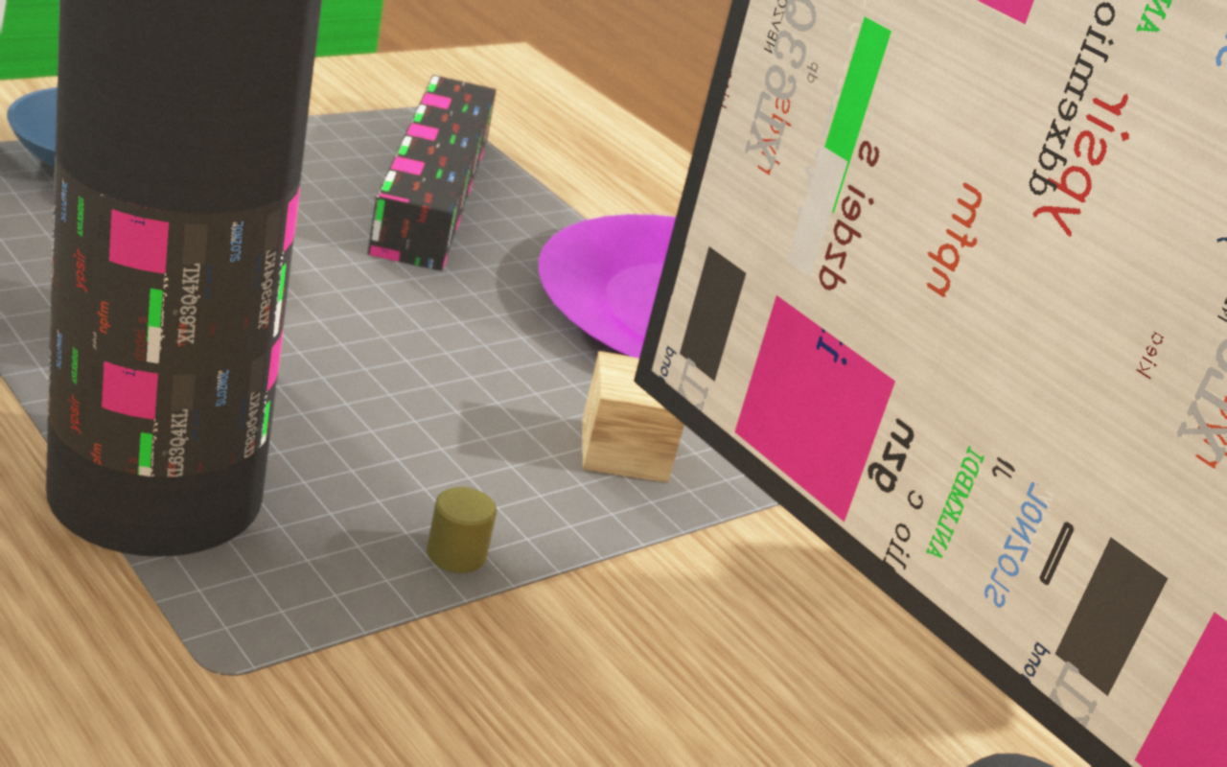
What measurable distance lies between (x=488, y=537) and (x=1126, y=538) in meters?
0.276

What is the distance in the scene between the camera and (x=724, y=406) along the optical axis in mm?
600

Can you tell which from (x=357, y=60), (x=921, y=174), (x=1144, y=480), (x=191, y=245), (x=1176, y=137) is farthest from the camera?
(x=357, y=60)

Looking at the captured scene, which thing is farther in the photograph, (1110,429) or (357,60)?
(357,60)

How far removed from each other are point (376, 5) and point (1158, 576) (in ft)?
3.442

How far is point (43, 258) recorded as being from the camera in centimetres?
79.7

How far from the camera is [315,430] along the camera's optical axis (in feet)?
2.367

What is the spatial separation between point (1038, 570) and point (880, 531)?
0.214 feet

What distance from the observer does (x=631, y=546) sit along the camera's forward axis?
69.9cm

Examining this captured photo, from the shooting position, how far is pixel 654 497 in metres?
0.734

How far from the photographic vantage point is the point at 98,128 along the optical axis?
534 millimetres

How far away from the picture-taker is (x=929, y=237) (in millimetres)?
509

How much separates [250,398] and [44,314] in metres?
0.199

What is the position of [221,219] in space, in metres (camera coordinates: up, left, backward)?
(0.058, 0.138, -0.554)

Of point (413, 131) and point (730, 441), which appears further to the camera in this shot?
point (413, 131)

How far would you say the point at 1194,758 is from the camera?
470 millimetres

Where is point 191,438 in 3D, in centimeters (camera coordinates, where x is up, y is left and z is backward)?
(-2.1, 16.2, -60.0)
